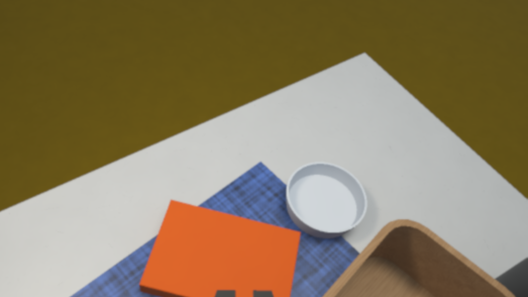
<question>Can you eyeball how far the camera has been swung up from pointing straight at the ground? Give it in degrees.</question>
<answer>Roughly 39°</answer>
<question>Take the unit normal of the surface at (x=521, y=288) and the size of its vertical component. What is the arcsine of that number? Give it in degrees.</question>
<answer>Roughly 1°</answer>
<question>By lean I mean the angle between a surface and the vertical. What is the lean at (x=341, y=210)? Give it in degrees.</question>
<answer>Roughly 90°</answer>
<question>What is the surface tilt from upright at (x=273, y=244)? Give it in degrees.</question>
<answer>Roughly 90°</answer>
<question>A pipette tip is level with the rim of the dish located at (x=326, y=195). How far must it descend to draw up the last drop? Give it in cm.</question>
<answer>Roughly 2.0 centimeters</answer>
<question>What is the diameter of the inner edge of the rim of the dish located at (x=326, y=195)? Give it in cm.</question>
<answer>Roughly 9.3 centimeters</answer>
